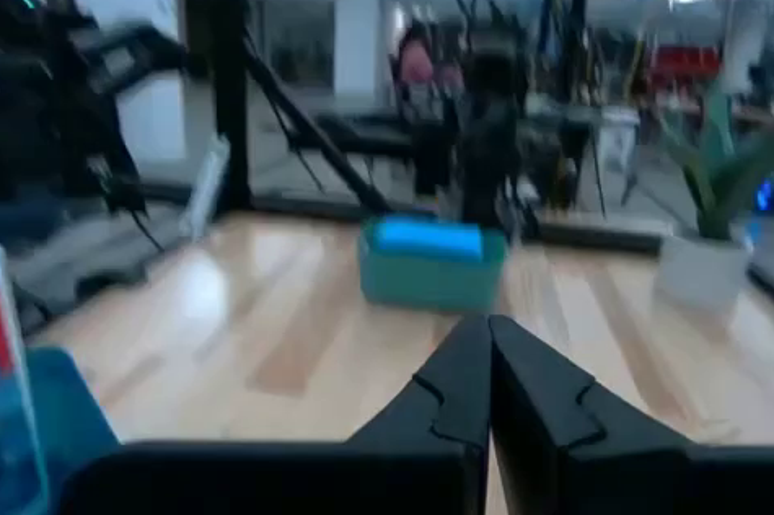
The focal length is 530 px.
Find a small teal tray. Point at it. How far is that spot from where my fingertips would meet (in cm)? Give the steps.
Where the fingertips would meet: at (490, 336), depth: about 10.9 cm
Small teal tray: at (447, 284), depth: about 52.9 cm
Forward = object depth - fingertip depth = 52.9 - 10.9 = 42.0 cm
Right of the fingertips: about -0.2 cm
Down from the fingertips: about 1.9 cm
Straight-line distance = sqrt(forward^2 + right^2 + down^2) = sqrt(42.0^2 + (-0.2)^2 + 1.9^2) = 42.0 cm
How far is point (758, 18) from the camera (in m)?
3.777
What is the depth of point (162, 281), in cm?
55.1
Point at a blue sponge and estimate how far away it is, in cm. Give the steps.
Position in the image: (408, 235)
Opposite edges: (374, 232), (481, 243)
Apparent span = sqrt((481 - 374)^2 + (243 - 232)^2) = 108 px
True span: about 10.8 cm
Distance = focal length * true span / apparent span = 530 * 10.8 / 108 = 53.0 cm
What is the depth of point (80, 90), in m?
0.755
